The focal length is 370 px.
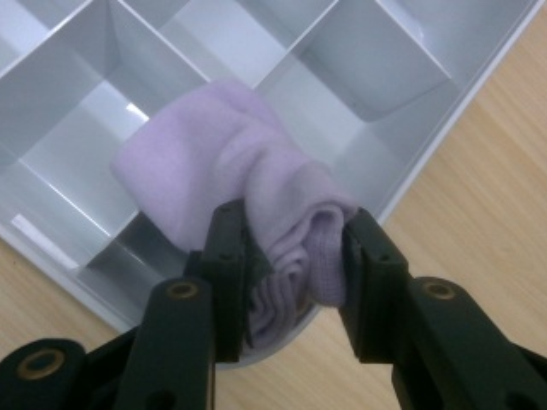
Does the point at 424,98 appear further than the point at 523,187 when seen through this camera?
No

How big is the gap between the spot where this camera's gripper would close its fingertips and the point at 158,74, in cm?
9.2

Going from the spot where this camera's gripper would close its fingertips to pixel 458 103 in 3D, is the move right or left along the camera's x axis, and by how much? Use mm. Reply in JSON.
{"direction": "right", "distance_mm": 65}

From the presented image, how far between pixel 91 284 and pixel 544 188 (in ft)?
0.87

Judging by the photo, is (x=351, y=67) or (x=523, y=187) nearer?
(x=351, y=67)

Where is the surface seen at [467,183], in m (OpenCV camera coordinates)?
(0.115, -0.013, 0.226)

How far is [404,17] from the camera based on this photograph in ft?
0.73

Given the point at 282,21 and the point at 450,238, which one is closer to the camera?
the point at 282,21

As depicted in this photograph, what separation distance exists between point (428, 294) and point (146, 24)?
0.12m

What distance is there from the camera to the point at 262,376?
0.18m

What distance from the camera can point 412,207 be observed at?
0.702 feet

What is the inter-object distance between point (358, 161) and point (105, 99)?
0.418 feet

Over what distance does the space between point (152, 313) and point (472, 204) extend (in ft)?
0.71

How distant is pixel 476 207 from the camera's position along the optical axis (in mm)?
226

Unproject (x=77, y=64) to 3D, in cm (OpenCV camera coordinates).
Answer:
(-7.9, -5.7, 14.5)

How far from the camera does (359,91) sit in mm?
201

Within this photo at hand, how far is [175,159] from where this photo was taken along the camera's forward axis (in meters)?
0.10

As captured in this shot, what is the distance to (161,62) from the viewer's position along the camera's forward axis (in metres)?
0.14

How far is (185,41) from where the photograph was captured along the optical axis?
184 mm

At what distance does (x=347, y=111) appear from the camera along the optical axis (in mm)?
206

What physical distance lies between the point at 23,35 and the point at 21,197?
0.08 m

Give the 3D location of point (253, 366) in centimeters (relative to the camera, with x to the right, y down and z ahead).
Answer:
(-1.0, 8.0, 18.3)

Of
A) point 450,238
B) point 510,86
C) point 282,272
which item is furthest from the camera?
point 510,86

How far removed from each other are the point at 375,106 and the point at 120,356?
0.587 feet

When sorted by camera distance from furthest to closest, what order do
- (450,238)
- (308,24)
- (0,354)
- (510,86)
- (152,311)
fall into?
(510,86) → (450,238) → (308,24) → (0,354) → (152,311)

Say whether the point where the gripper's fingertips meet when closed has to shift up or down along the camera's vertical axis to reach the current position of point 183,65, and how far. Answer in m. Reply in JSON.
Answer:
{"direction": "up", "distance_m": 0.057}

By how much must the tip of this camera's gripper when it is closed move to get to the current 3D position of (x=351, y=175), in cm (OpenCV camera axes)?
(3.5, -2.1, 7.2)
